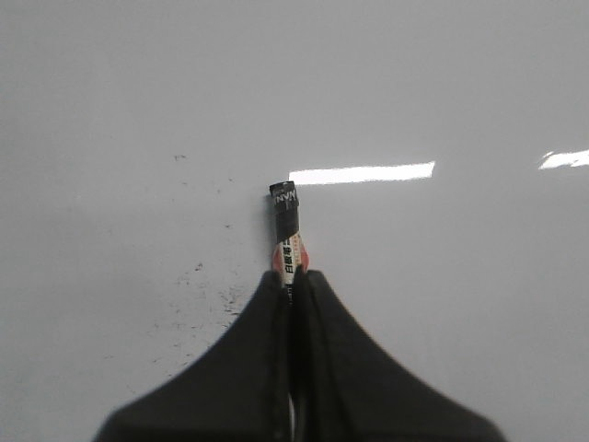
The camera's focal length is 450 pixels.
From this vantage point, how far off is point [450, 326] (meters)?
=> Point [450, 326] sits 0.391 meters from the camera.
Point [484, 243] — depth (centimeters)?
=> Point [484, 243] has a depth from the camera of 39.1 centimeters.
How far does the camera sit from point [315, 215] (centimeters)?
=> The camera sees point [315, 215] at a depth of 38.1 centimeters.
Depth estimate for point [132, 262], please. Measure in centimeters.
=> Relative to the camera, point [132, 262] sits at a depth of 37.3 centimeters.
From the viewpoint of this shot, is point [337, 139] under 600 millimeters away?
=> Yes
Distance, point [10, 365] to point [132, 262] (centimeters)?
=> Going straight from point [10, 365] to point [132, 262] covers 12.9 centimeters.
